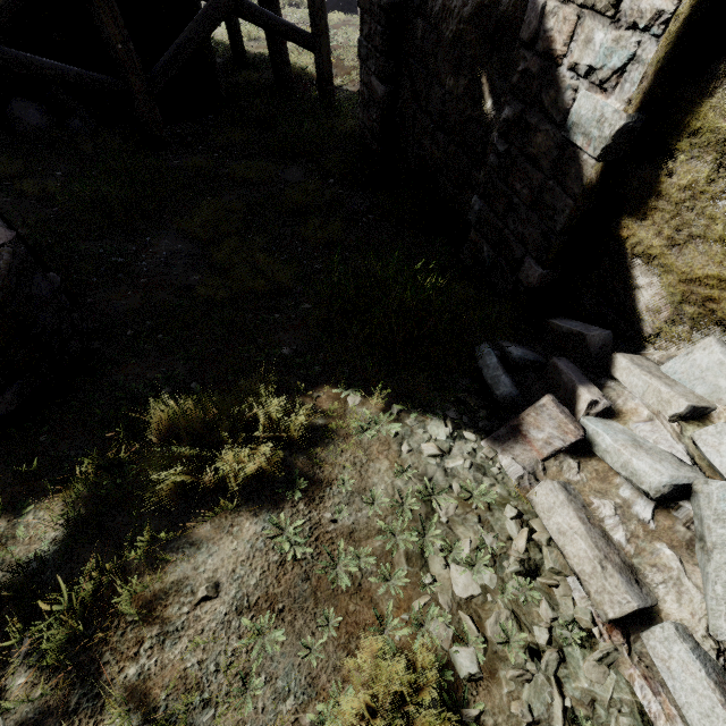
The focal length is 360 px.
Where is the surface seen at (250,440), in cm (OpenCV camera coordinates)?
(-85, 59, 273)

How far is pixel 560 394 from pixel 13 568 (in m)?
3.60

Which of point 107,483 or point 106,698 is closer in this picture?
point 106,698

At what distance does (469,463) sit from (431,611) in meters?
0.99

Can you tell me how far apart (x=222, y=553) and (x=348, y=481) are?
0.87m

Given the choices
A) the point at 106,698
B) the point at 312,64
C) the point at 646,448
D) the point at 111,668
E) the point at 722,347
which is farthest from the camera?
the point at 312,64

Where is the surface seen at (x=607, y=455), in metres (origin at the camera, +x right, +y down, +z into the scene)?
(1.54, 0.58, 2.29)

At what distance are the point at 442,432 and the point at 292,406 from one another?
1.23 metres

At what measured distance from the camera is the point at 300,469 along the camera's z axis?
2564 mm

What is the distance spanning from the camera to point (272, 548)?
214 cm

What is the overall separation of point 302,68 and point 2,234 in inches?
525

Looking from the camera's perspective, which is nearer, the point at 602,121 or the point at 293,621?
the point at 293,621

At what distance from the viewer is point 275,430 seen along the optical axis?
2727mm

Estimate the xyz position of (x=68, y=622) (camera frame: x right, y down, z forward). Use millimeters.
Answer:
(-1483, 1306, 1829)

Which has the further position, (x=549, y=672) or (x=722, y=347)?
(x=722, y=347)

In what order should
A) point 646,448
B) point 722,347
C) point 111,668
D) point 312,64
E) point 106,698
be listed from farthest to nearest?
point 312,64
point 722,347
point 646,448
point 111,668
point 106,698

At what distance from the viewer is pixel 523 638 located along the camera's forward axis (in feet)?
6.09

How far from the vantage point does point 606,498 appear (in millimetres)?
2207

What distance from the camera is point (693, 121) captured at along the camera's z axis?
7.54ft

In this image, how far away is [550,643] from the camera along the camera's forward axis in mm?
1824

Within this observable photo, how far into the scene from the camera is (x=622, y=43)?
2318 mm

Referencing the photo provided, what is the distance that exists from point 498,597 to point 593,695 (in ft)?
1.73

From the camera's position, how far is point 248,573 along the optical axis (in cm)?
204
